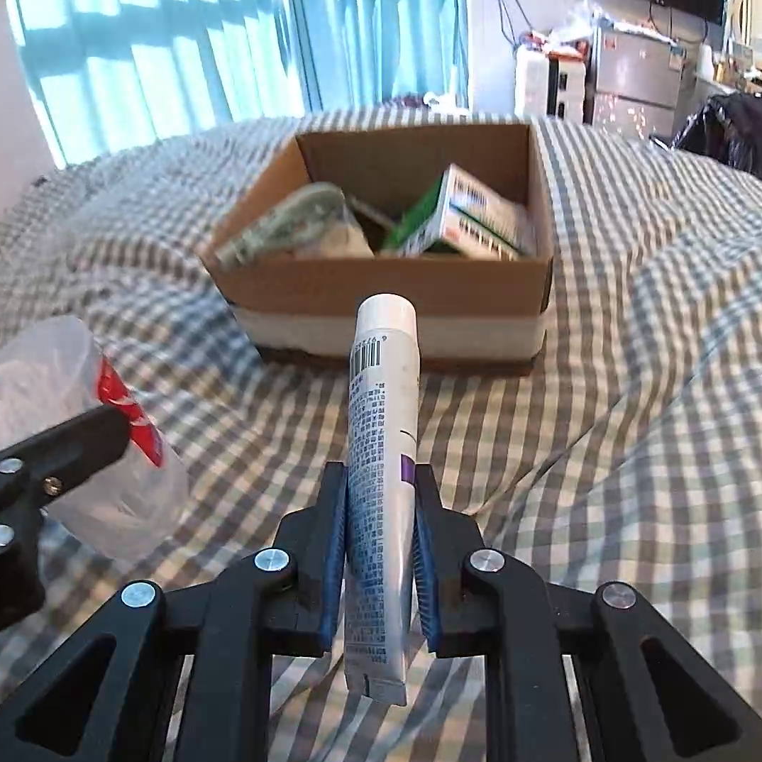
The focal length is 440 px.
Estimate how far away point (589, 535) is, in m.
0.186
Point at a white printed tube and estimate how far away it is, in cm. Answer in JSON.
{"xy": [382, 453], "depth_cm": 10.4}
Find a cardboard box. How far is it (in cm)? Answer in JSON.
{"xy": [291, 290], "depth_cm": 26.3}
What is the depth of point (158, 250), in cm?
38.7
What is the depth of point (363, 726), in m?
0.141
